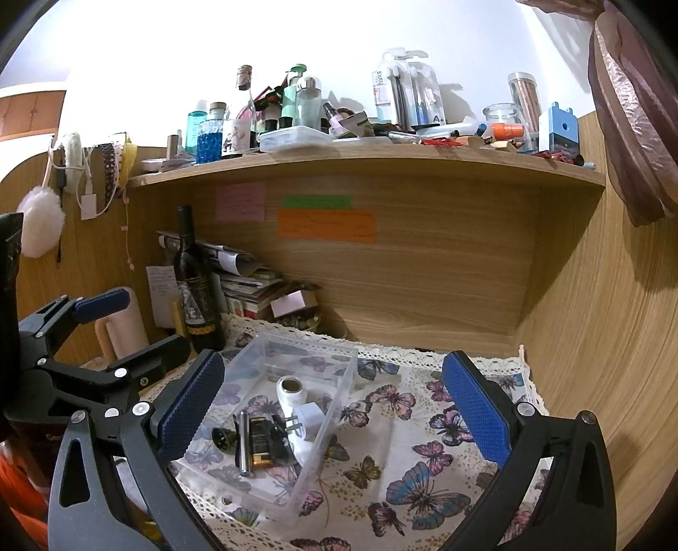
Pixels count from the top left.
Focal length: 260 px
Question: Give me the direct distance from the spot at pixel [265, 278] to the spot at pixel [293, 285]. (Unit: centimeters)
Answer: I get 6.2 centimeters.

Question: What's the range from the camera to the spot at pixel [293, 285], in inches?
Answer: Roughly 20.8 inches from the viewpoint.

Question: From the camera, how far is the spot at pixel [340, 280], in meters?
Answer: 0.538 meters, roughly.

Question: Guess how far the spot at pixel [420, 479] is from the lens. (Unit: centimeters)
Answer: The camera is 22.8 centimeters from the spot at pixel [420, 479].

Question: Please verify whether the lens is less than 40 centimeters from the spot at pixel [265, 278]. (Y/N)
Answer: N.

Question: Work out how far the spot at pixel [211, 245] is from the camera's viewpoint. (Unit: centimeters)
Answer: It's roughly 45.5 centimeters from the lens.

